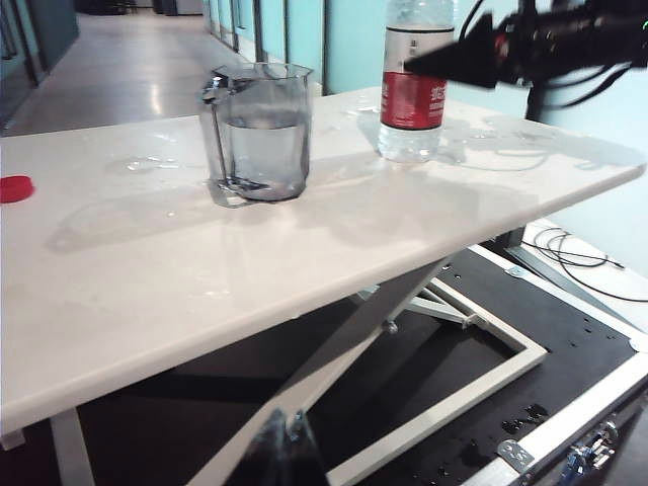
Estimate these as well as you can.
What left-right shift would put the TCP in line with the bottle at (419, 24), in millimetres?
84 right
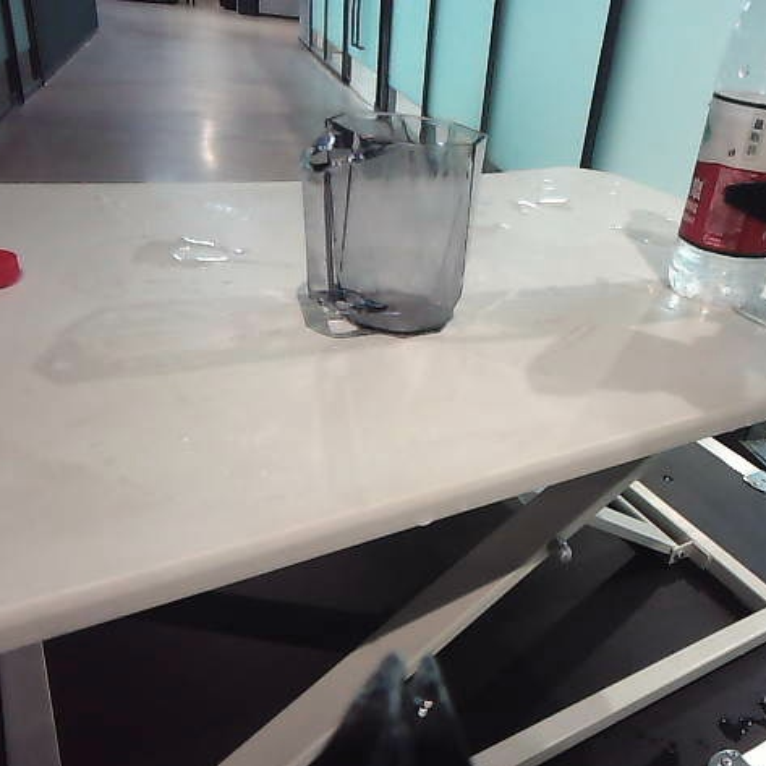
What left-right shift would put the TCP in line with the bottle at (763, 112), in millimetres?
173 right
